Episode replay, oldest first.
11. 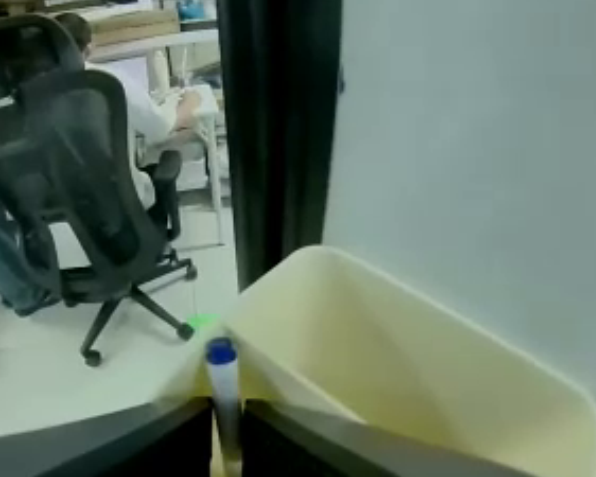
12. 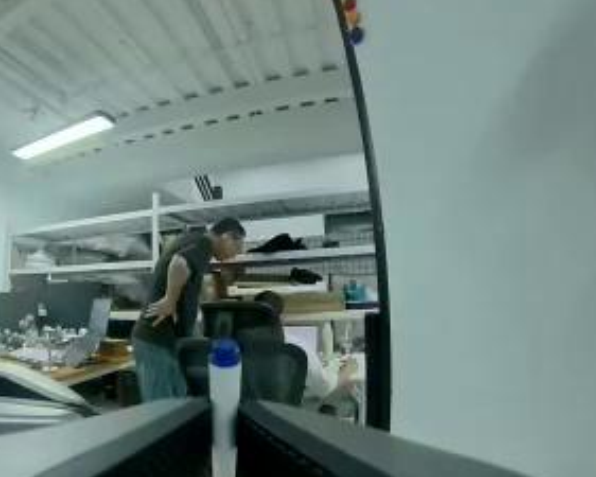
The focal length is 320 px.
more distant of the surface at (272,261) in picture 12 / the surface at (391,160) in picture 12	The surface at (272,261) in picture 12
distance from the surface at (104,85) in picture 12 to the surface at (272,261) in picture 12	2018 mm
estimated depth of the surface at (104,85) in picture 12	2189 mm
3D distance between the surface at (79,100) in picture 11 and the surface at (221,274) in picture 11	1108 mm
